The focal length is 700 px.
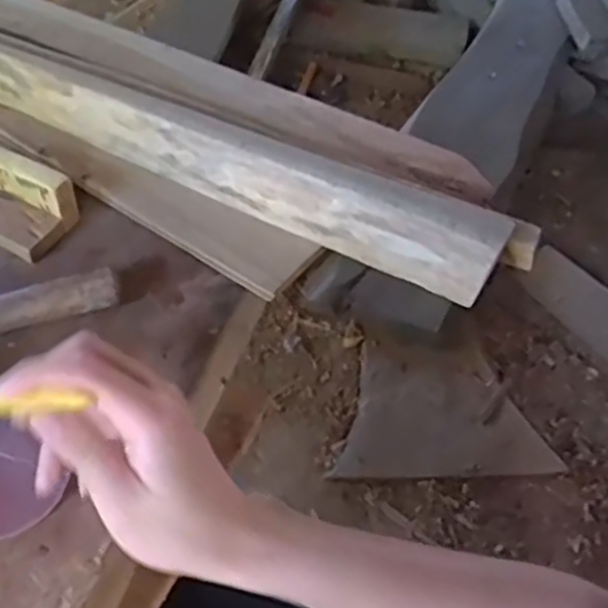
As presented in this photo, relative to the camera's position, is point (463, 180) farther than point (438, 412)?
No

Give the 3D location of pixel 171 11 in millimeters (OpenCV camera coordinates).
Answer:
(-359, -791, 1874)

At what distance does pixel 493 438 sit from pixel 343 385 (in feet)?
0.897

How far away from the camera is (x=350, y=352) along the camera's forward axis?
1.371 metres

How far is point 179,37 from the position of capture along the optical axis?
6.216 ft

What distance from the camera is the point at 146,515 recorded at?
0.328 m

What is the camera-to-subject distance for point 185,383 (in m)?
0.498

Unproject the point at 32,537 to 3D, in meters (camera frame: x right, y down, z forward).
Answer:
(-0.160, 0.138, 0.400)

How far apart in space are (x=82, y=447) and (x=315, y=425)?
97.9 cm

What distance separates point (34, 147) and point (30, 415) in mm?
331

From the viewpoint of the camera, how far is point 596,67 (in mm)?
1687

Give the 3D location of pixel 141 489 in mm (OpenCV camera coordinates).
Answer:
(-78, 88, 328)

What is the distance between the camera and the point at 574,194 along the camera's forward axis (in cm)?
155.2

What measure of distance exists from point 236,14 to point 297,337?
106.8 cm

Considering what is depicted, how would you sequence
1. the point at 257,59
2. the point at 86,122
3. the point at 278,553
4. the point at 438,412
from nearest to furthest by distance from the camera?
the point at 278,553 < the point at 86,122 < the point at 438,412 < the point at 257,59

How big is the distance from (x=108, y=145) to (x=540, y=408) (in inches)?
39.60

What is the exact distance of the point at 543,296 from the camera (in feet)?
4.685

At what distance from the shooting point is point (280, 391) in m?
1.333

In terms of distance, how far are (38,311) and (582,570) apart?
3.325ft

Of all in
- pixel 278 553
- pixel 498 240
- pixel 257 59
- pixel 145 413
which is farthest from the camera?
pixel 257 59

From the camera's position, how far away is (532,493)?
1.220 m

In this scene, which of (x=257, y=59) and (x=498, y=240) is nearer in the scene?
(x=498, y=240)

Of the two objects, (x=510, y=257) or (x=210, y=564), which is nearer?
(x=210, y=564)
